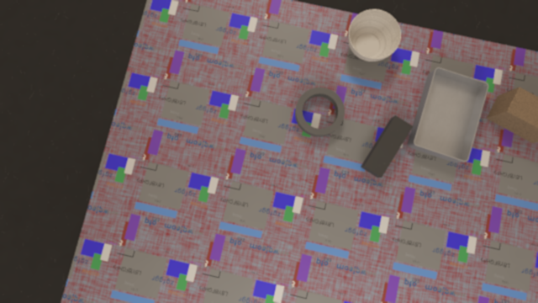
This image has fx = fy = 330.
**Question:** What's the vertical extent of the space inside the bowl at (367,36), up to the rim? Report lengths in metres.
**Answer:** 0.053 m

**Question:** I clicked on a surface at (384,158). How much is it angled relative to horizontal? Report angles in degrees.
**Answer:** 0 deg

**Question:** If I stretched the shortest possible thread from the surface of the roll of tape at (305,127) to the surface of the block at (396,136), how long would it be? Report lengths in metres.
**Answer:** 0.086 m

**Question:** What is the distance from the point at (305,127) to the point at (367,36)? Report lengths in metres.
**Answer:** 0.254 m

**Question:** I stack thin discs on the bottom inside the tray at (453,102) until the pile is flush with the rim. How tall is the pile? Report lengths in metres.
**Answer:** 0.031 m

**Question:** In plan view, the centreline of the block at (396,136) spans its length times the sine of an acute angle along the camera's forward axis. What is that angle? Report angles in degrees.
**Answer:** 57 deg

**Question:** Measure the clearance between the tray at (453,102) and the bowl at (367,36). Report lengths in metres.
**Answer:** 0.097 m

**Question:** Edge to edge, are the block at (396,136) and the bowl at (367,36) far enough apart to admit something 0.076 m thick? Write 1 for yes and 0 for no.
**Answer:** 1

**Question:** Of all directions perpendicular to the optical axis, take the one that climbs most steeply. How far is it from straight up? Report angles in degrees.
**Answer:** 84 deg

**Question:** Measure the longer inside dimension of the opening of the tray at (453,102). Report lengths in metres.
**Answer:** 0.173 m

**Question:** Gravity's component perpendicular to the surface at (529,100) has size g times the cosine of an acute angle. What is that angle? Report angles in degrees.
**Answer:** 0 deg

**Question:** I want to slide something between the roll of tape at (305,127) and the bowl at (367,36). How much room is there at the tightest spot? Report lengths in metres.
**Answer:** 0.087 m

